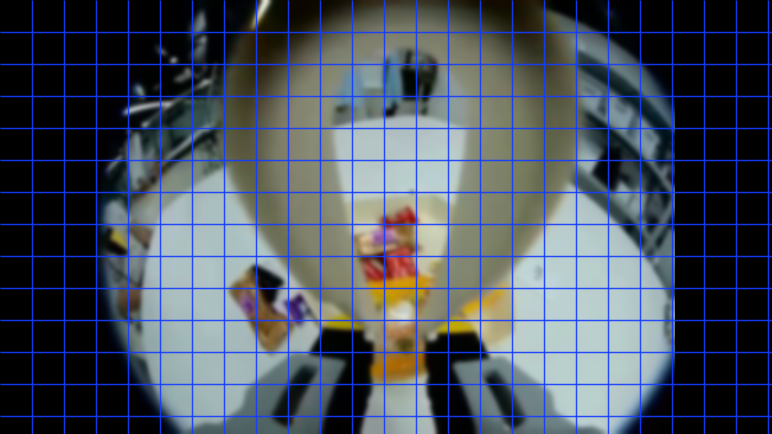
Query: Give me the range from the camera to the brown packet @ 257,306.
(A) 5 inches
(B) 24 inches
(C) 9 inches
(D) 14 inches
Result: A
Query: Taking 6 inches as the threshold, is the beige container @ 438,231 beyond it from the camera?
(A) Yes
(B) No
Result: A
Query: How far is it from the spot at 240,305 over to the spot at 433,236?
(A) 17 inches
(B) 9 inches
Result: B
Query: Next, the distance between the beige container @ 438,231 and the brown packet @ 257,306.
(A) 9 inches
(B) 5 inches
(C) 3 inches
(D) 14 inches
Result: A
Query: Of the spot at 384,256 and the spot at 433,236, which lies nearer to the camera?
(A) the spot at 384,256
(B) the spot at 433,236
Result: A
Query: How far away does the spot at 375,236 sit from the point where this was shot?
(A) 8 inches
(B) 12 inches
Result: A
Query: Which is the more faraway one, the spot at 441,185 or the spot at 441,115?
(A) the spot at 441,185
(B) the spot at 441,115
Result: B
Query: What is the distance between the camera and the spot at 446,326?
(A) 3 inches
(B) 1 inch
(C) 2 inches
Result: A
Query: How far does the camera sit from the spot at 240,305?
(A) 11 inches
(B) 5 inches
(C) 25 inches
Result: B
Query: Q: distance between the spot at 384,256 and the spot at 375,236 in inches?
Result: 1 inch
